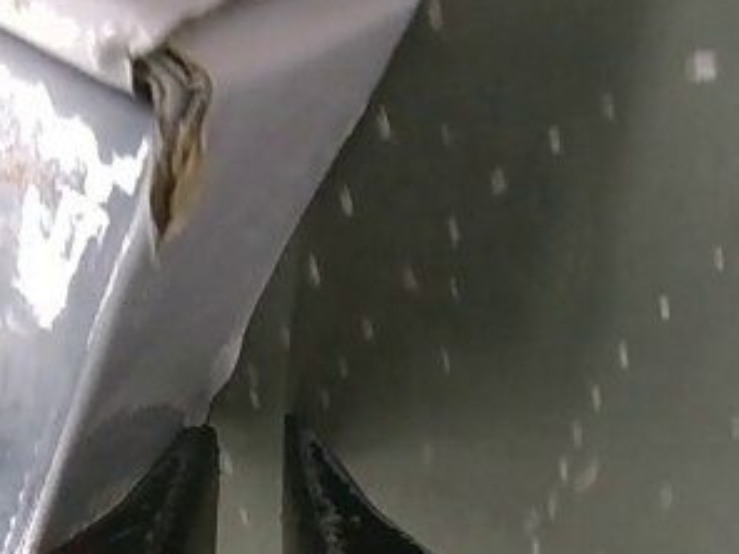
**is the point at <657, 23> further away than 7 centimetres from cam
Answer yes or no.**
Yes

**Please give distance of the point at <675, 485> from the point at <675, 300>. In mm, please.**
28 millimetres

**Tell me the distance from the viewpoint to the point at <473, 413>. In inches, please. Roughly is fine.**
6 inches

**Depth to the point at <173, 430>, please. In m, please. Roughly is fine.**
0.13 metres

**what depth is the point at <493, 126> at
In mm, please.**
124 millimetres

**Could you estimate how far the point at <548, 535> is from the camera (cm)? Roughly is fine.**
14 centimetres

